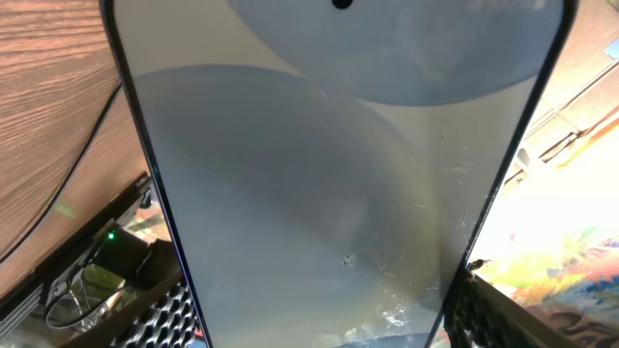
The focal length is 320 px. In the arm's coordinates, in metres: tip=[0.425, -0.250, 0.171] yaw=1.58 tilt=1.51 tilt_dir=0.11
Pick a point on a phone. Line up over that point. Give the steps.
Phone: at (332, 111)
Where the gripper would land: (307, 285)
Gap right in the picture ≈ 0.048 m
Gap up in the picture ≈ 0.017 m
Picture right, in the arm's axes = (cos(yaw), sin(yaw)) = (cos(1.58), sin(1.58)) = (-0.009, 1.000)
Picture up, in the arm's axes = (-sin(yaw), cos(yaw)) = (-1.000, -0.009)
Move = gap right × picture right + gap up × picture up = 0.048 × (-0.009, 1.000) + 0.017 × (-1.000, -0.009) = (-0.017, 0.048) m
Target = tip + move = (0.425, -0.250) + (-0.017, 0.048) = (0.408, -0.202) m
Distance to move = √((-0.017)² + 0.048²) = 0.051 m
Already lined up (within 0.02 m)? 0.051 ≥ 0.02, so no
